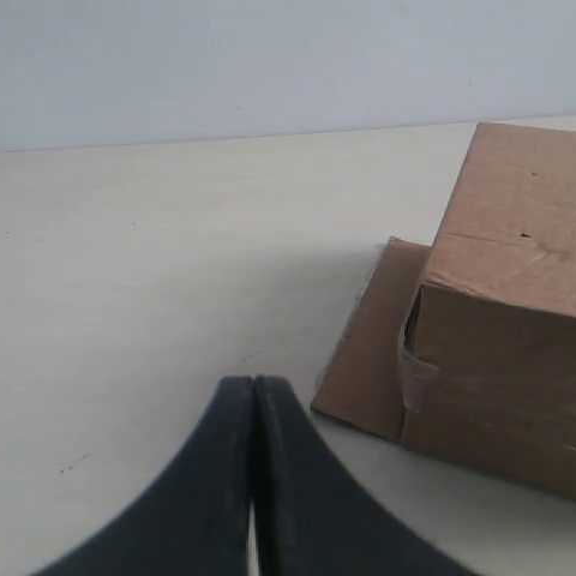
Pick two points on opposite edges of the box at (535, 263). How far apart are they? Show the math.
True size ≈ 21.3 cm
Endpoints: (473, 468), (575, 134)
Apparent size = √((575 − 473)² + (468 − 134)²) = 349 px
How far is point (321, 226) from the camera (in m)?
0.510
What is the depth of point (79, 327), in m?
0.422
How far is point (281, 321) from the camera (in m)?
0.411
